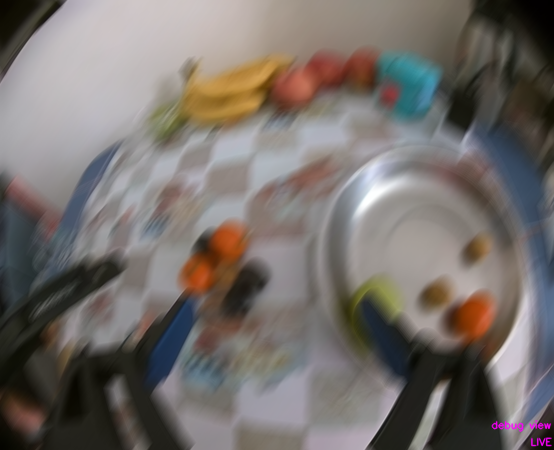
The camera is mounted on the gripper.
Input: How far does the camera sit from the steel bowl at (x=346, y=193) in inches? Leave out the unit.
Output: 7.2
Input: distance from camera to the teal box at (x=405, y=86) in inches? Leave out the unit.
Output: 7.6
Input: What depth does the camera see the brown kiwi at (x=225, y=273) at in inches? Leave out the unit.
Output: 7.3
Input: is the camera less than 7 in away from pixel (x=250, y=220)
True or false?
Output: false
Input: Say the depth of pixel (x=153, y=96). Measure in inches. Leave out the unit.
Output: 14.9
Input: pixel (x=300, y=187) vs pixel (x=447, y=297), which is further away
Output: pixel (x=300, y=187)
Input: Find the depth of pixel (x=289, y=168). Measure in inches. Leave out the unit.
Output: 9.6
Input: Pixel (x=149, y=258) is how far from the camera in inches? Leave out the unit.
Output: 9.7
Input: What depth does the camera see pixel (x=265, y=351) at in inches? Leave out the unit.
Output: 6.6
